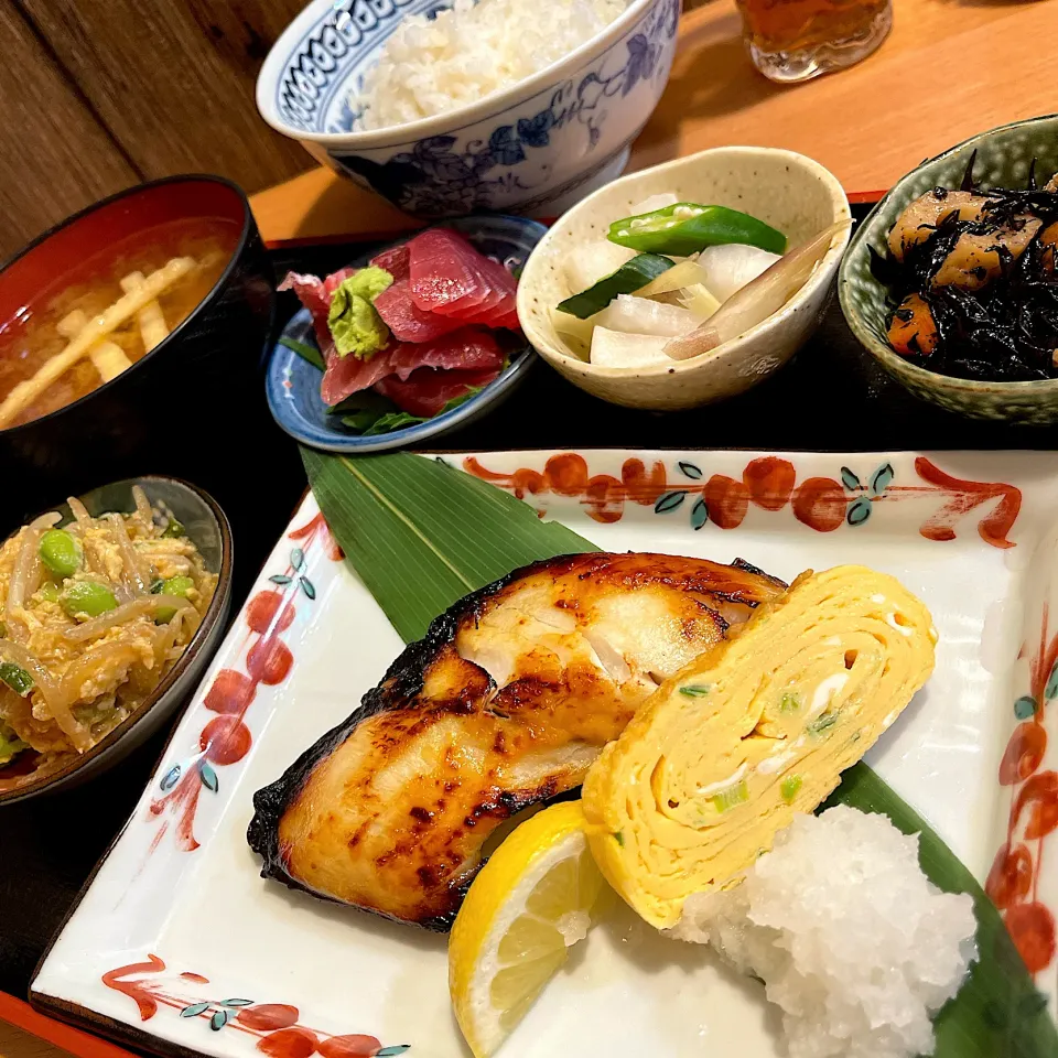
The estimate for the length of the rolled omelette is 8.4cm.
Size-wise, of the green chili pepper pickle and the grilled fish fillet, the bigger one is the grilled fish fillet.
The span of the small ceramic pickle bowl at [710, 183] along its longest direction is 9.2cm.
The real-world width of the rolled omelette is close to 3.8cm.
